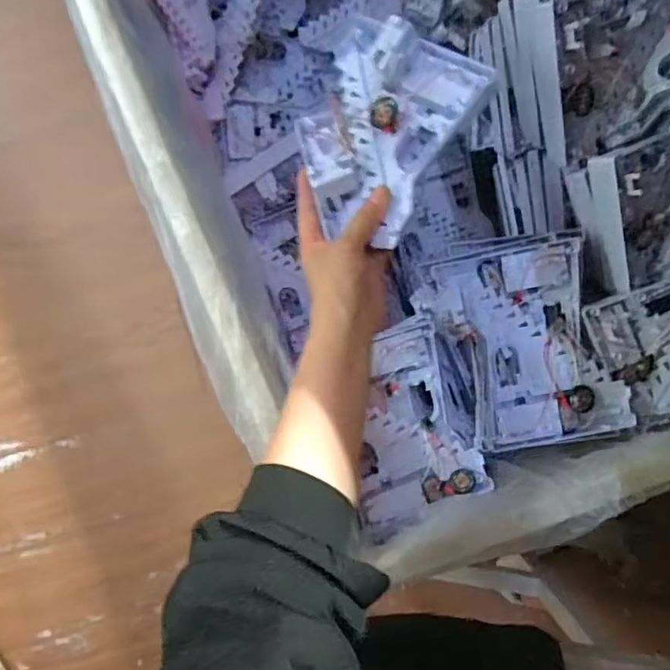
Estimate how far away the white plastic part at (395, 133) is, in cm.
47.3
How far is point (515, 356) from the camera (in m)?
0.526
